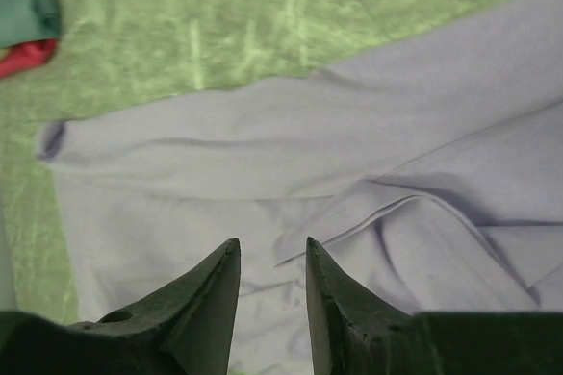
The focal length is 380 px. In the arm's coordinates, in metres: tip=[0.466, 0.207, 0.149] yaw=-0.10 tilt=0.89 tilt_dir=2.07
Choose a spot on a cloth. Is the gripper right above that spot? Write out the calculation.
Cloth: at (423, 155)
Going straight down, the gripper lands at: (369, 208)
Offset right in the image ≈ 0.021 m
Offset up in the image ≈ 0.030 m
Image right, in the arm's axes = (cos(yaw), sin(yaw)) = (cos(-0.10), sin(-0.10)) = (0.995, -0.100)
Image up, in the arm's axes = (-sin(yaw), cos(yaw)) = (0.100, 0.995)
Move = offset right × image right + offset up × image up = 0.021 × (0.995, -0.100) + 0.030 × (0.100, 0.995) = (0.024, 0.028) m
Goal = tip + move = (0.466, 0.207) + (0.024, 0.028) = (0.490, 0.235) m
Length of the move = √(0.024² + 0.028²) = 0.037 m
Lined up (within 0.02 m)? 0.037 ≥ 0.02, so no
